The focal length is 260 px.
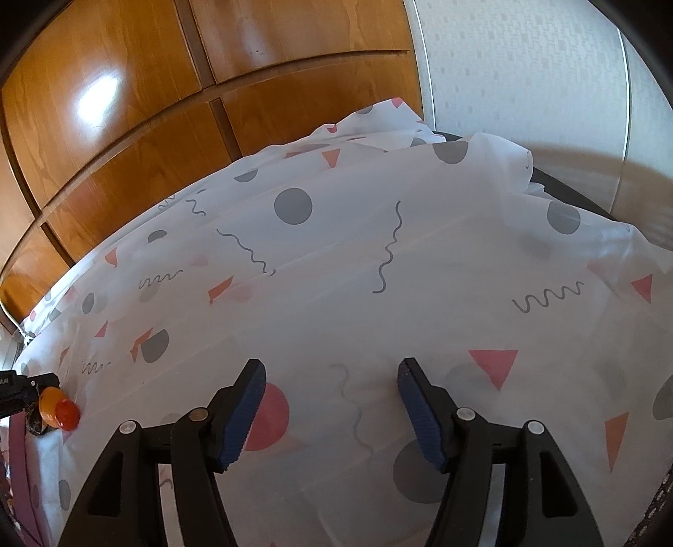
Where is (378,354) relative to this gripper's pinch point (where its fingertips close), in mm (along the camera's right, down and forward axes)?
(24, -5, 1)

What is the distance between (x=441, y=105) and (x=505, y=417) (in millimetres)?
534

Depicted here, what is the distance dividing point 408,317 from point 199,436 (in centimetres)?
11.8

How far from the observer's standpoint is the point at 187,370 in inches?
5.74

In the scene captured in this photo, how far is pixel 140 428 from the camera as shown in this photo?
6.2cm

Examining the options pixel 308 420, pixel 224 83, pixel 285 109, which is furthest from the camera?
pixel 285 109

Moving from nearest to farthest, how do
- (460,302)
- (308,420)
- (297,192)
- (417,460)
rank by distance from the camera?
(417,460)
(308,420)
(460,302)
(297,192)

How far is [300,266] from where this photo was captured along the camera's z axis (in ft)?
0.618

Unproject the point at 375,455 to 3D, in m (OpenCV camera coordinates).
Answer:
(0.020, 0.070, 0.096)

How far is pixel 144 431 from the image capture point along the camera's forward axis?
0.064 meters

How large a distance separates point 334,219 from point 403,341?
0.112m

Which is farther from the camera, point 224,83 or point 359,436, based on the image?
point 224,83

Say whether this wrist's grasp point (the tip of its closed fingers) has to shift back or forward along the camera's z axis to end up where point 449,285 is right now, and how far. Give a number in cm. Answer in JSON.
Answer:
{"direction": "forward", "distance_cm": 1.9}

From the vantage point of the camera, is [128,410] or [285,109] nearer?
[128,410]

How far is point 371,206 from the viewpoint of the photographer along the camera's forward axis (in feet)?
0.627

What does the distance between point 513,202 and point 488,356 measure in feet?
0.424

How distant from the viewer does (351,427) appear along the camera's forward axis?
0.107 metres

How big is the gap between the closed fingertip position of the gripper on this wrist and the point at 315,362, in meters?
0.010

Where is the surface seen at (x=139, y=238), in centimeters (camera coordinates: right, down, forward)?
(-23.9, -7.0, 25.4)

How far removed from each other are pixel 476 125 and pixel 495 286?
393mm

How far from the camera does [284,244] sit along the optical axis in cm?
20.8

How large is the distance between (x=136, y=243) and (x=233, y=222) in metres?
0.162

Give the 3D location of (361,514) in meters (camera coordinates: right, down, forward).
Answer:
(0.013, 0.091, 0.078)

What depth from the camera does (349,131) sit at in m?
0.317

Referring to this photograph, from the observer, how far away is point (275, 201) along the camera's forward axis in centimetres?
19.9

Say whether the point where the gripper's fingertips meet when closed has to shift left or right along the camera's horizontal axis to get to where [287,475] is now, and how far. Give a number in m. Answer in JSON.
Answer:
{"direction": "left", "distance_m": 0.020}
